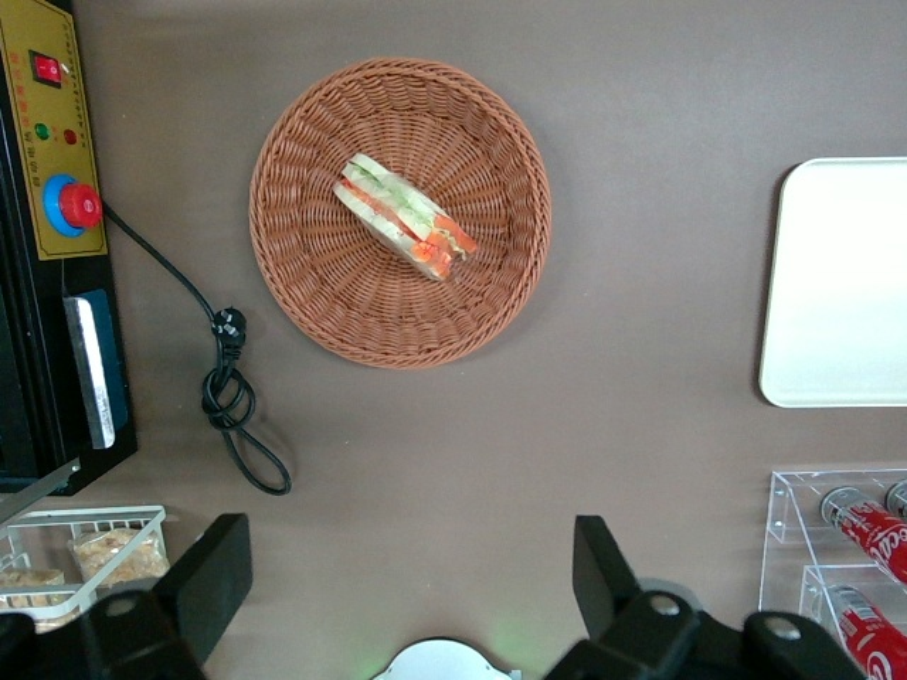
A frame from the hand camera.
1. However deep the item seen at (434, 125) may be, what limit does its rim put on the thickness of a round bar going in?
27.3 cm.
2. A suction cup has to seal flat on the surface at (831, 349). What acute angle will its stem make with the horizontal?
89 degrees.
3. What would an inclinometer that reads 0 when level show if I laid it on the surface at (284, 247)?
57 degrees.
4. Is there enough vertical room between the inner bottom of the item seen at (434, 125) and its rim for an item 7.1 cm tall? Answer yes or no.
No.
